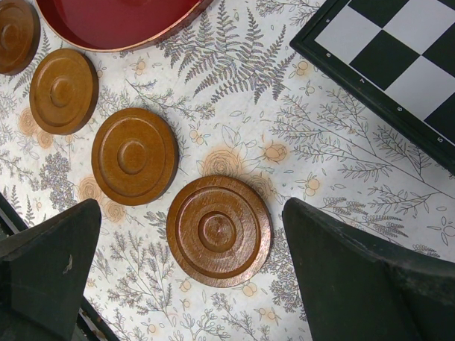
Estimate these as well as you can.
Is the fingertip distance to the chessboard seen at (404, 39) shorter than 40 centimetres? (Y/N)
Y.

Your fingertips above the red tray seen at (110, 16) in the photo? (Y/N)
N.

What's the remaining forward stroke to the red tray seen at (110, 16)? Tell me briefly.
About 30.2 centimetres along the axis.

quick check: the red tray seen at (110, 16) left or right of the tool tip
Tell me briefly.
Going by the photo, left.

